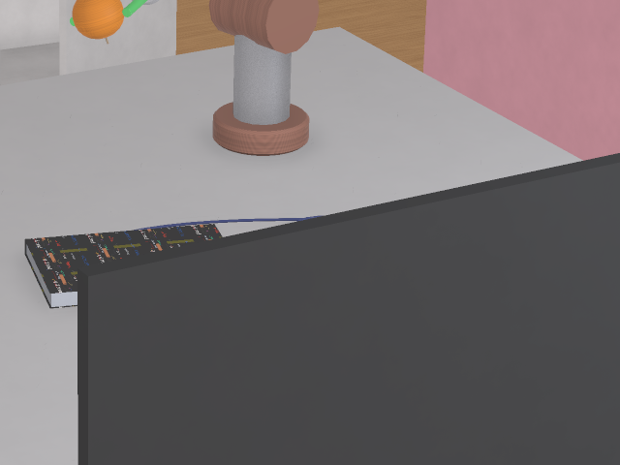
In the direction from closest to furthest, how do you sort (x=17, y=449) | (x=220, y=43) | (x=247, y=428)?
(x=247, y=428) → (x=17, y=449) → (x=220, y=43)

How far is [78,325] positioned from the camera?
2426 mm

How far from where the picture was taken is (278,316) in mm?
2517

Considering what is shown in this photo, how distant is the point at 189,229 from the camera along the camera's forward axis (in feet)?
11.190

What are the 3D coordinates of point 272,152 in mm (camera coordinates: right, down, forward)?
(-49, -106, 3691)

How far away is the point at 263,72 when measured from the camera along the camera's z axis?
12.051 ft

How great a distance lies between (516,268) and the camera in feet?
8.698

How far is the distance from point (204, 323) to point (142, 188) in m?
1.118

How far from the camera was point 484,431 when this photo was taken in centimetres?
270.4

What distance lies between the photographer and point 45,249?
334.0 cm

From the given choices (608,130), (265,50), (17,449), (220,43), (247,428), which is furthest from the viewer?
(220,43)

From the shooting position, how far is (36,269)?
3.316 m

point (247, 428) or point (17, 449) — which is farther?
point (17, 449)

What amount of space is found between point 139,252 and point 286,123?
440 millimetres

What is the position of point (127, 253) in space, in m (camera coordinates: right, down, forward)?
(-0.218, 0.025, 3.337)

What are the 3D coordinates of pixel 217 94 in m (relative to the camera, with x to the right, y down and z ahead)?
(-0.129, -0.193, 3.904)

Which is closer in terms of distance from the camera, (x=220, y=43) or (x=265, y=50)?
(x=265, y=50)

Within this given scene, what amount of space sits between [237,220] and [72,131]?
1.233 feet

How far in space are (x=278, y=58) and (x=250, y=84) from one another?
0.052 metres

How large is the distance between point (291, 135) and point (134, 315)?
128.5 centimetres

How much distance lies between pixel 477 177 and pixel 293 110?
279 mm

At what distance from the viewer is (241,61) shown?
3.680 metres
